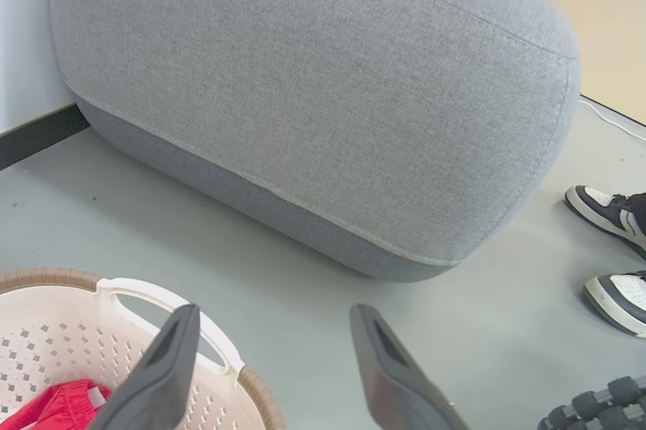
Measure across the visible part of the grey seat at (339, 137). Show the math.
True size ≈ 52.9 cm
Opposite edges: (103, 137), (565, 137)
Size in pixels = 565 - 103 = 462 px
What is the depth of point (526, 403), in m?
0.46
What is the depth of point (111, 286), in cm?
23.9
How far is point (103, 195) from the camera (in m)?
0.52
